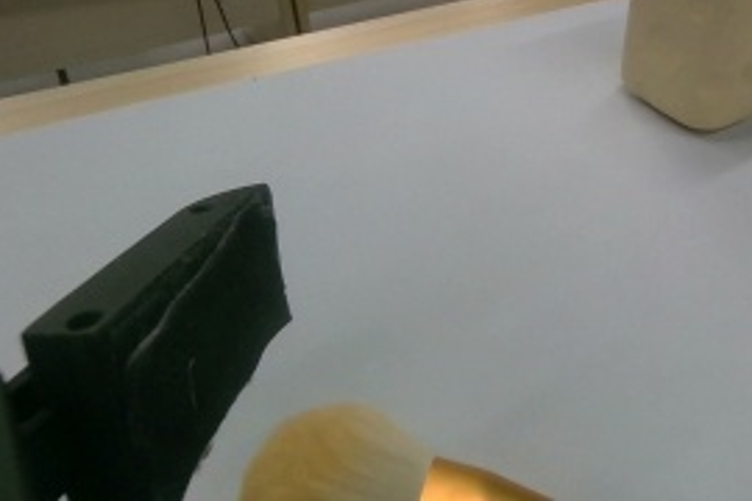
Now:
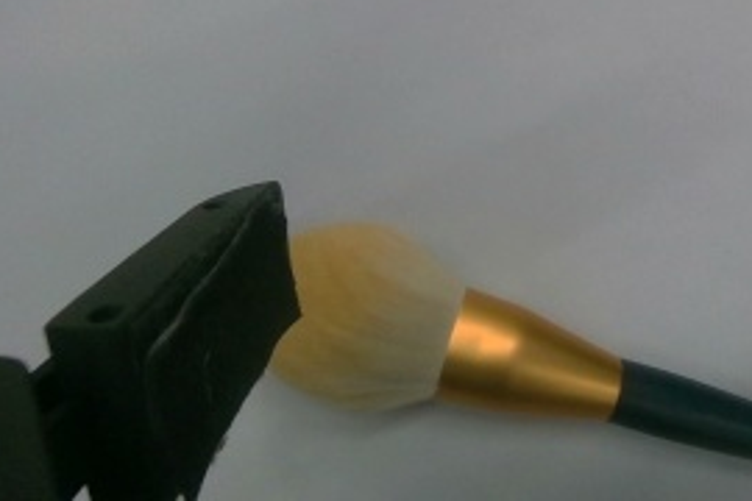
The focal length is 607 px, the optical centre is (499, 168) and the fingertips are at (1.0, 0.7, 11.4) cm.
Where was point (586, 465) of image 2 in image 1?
out of view
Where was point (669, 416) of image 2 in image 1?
out of view
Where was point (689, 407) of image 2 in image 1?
out of view
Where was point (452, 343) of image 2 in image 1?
[423, 497]
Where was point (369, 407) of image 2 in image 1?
out of view
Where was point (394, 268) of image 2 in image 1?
[370, 429]
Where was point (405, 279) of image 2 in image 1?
[379, 439]
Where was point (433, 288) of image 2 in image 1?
[405, 449]
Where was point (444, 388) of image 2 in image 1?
out of view
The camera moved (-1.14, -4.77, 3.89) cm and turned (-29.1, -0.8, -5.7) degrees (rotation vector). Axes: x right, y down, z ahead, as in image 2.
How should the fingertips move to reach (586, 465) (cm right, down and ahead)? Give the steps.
Match in image 1: out of view, so can't triangulate
Depth ≈ 16.9 cm
Right of the camera = (x - centre x) × depth / focal length = (586 - 499) × 16.9 / 607 = 2.4 cm
Down from the camera = (y - centre y) × depth / focal length = (465 - 168) × 16.9 / 607 = 8.3 cm
Offset = (right, down, depth) - fingertips = (2.4, 8.3, 16.9) - (1.0, 0.7, 11.4) = (1.4, 7.6, 5.5) cm
Is that point where the fingertips would close? no
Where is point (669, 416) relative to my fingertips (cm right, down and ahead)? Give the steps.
Match in image 1: out of view, so can't triangulate
Depth ≈ 15.9 cm
Right of the camera = (x - centre x) × depth / focal length = (669 - 499) × 15.9 / 607 = 4.5 cm
Down from the camera = (y - centre y) × depth / focal length = (416 - 168) × 15.9 / 607 = 6.5 cm
Offset = (right, down, depth) - fingertips = (4.5, 6.5, 15.9) - (1.0, 0.7, 11.4) = (3.5, 5.8, 4.5) cm
Is that point where the fingertips would close? no
